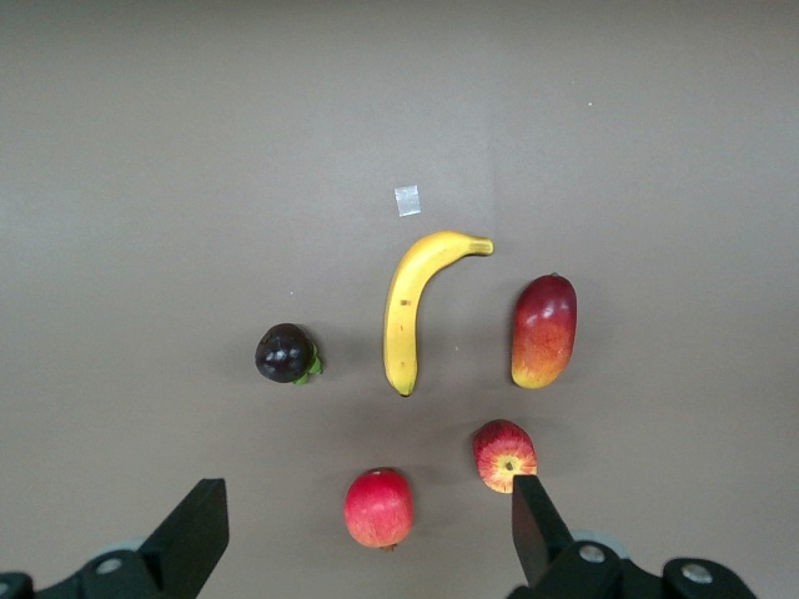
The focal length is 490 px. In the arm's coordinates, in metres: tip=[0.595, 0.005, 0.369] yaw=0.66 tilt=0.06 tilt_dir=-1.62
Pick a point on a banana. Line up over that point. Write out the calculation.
Banana: pixel (402, 308)
Spot straight below the gripper: (405, 322)
Error right in the image ≈ -0.003 m
Error up in the image ≈ 0.014 m
Image right, in the arm's axes = (cos(yaw), sin(yaw)) = (cos(0.66), sin(0.66)) = (0.790, 0.613)
Image up, in the arm's axes = (-sin(yaw), cos(yaw)) = (-0.613, 0.790)
Move = error right × image right + error up × image up = -0.003 × (0.790, 0.613) + 0.014 × (-0.613, 0.790) = (-0.011, 0.009) m
New position = tip + move = (0.595, 0.005) + (-0.011, 0.009) = (0.584, 0.014) m
Length of the move = √((-0.011)² + 0.009²) = 0.014 m
Already lined up (within 0.02 m)? 0.014 < 0.02, so yes
